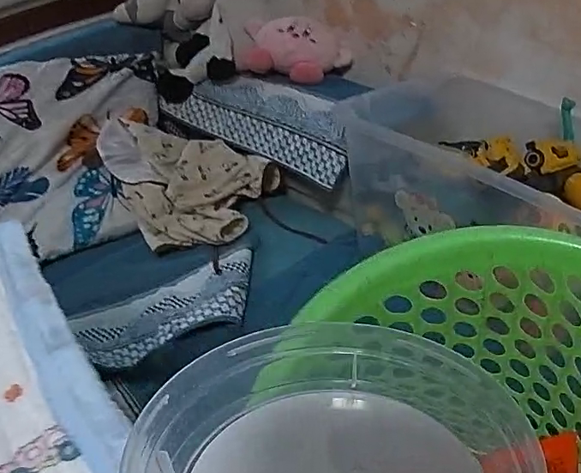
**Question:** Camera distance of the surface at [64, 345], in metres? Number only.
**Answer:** 0.298

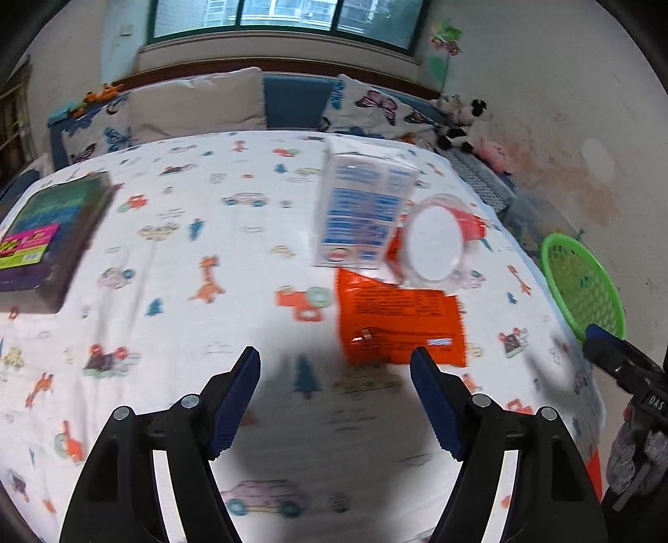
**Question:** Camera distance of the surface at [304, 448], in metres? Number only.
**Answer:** 0.136

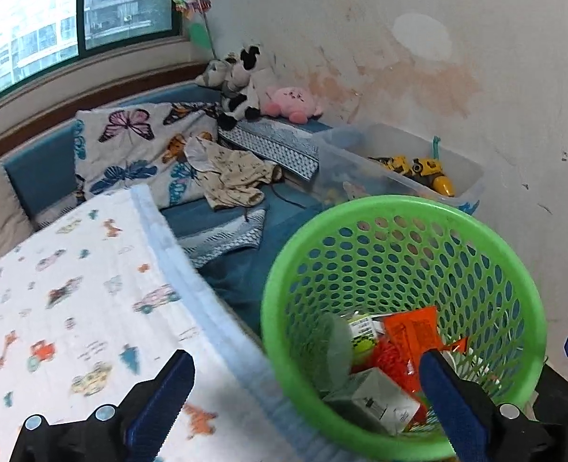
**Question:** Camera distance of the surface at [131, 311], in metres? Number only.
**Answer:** 0.249

